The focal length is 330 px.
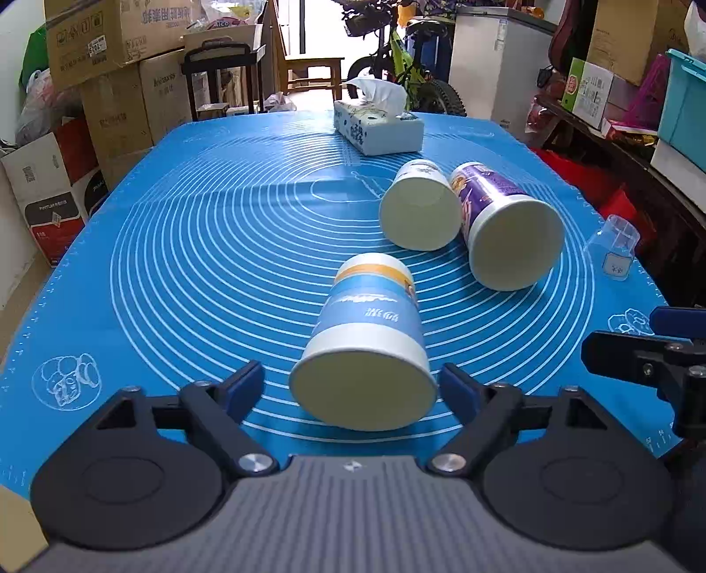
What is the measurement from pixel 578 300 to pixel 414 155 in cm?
29.3

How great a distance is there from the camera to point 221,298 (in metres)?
0.236

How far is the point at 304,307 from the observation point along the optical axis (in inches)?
9.17

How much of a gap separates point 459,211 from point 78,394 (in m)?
0.324

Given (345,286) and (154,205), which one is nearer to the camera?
(345,286)

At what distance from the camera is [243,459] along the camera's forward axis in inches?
2.37

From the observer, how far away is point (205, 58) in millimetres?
621

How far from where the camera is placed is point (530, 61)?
101.9 cm

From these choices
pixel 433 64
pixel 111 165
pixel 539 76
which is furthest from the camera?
pixel 433 64

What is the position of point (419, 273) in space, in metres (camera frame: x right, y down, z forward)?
(0.053, -0.012, 0.260)

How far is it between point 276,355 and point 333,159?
29.7cm

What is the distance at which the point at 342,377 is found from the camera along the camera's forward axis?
0.427ft

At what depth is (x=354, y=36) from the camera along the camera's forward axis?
1.190 m

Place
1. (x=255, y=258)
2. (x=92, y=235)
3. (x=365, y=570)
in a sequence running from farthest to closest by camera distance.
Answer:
1. (x=92, y=235)
2. (x=255, y=258)
3. (x=365, y=570)

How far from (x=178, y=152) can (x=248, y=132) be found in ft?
0.401

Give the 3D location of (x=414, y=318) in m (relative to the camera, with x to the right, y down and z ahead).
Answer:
(0.028, 0.014, 0.153)

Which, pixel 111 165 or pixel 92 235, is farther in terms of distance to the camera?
pixel 111 165

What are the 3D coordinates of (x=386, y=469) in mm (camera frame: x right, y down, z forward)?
(7, 36, 58)

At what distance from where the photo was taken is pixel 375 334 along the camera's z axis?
130 millimetres

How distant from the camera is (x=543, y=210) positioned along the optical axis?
0.665 feet

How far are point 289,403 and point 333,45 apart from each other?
123.21 inches

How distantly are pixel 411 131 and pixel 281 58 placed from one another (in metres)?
1.660

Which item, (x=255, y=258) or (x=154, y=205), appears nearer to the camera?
(x=255, y=258)
